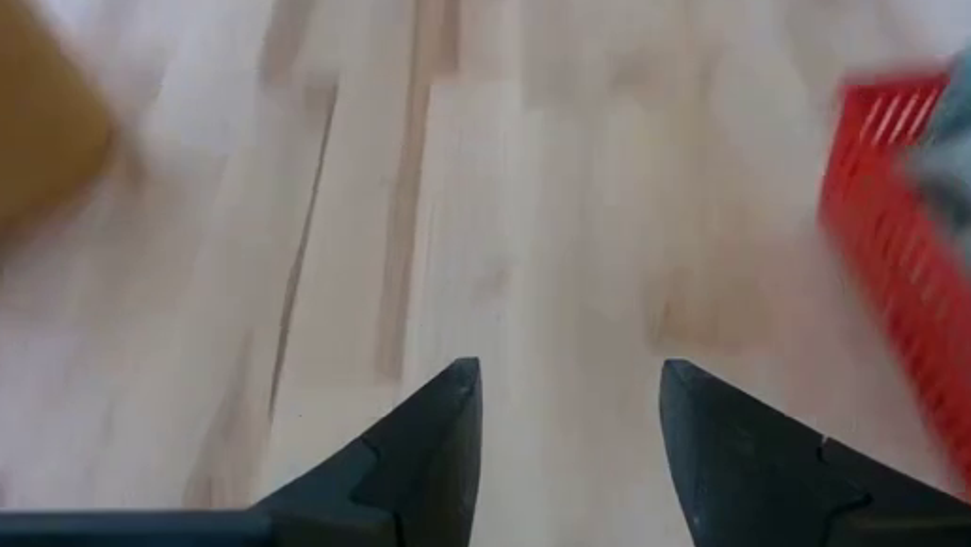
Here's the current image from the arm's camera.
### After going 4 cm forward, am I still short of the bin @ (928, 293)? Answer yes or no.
Yes.

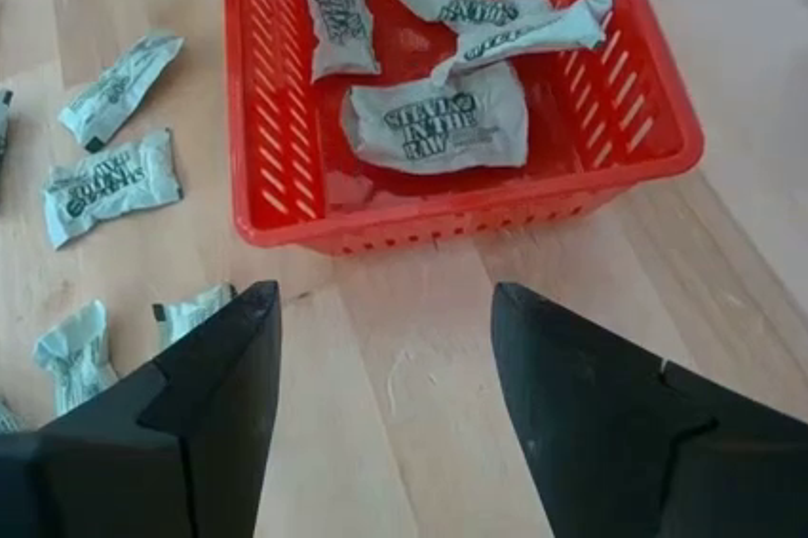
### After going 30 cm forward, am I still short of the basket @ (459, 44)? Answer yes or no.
No.

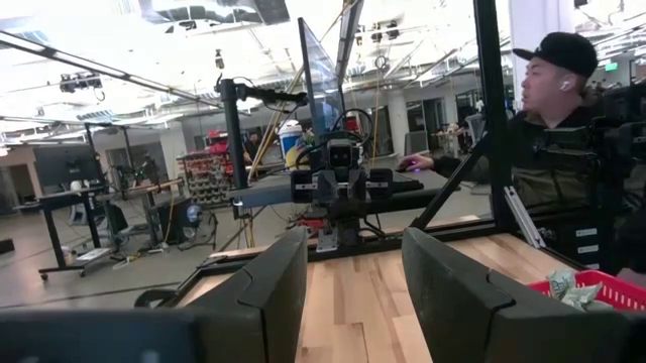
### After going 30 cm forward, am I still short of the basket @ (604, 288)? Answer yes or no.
No.

